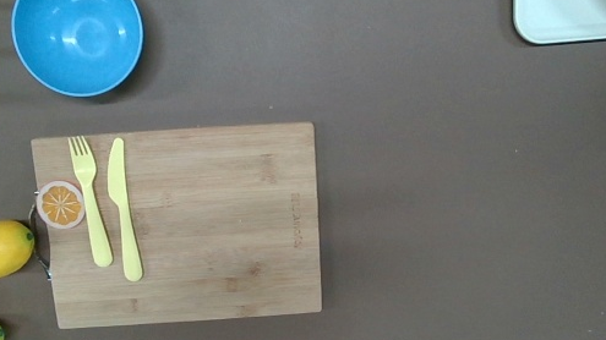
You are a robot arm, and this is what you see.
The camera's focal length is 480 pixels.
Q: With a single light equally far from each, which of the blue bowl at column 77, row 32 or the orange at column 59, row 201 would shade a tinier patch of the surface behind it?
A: The orange
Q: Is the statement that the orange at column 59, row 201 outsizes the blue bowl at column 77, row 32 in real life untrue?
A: Yes
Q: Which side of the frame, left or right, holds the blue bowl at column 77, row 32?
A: Left
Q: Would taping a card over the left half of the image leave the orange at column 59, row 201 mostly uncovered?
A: No
